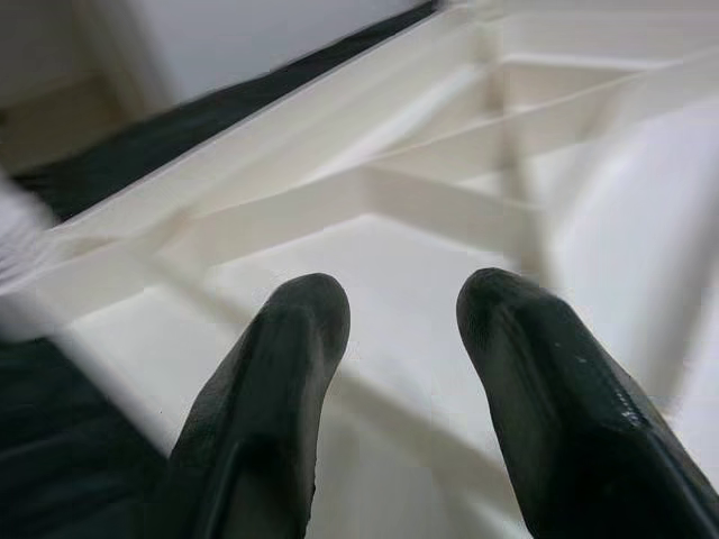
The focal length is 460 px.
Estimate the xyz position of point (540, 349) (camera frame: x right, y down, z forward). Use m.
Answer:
(0.025, 0.012, 0.066)

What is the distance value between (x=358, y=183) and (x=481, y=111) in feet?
0.376

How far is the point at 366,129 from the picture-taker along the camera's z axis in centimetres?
28.3

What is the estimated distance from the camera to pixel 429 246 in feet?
0.652

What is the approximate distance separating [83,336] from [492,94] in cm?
27.0

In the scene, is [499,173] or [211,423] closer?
[211,423]

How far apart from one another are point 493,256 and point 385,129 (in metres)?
0.135

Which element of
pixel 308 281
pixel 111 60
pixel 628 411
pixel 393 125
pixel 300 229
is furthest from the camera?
pixel 111 60

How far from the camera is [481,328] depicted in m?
0.087

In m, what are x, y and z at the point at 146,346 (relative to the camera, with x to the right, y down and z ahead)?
(-0.087, 0.031, 0.181)

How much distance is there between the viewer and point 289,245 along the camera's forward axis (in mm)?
219

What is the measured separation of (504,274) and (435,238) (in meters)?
0.115

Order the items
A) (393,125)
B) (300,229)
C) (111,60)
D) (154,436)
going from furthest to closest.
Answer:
(111,60), (393,125), (300,229), (154,436)

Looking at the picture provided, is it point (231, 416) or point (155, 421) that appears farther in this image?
point (155, 421)

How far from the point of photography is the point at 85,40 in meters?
0.756

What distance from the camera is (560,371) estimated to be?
62 mm

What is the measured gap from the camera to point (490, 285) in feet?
0.281

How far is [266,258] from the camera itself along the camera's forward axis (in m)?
0.213

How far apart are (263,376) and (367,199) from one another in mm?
172

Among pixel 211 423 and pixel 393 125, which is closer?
pixel 211 423

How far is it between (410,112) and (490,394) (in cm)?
24.4

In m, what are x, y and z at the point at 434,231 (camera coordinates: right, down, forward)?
(0.031, -0.016, 0.206)

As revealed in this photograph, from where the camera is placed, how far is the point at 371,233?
0.709 ft
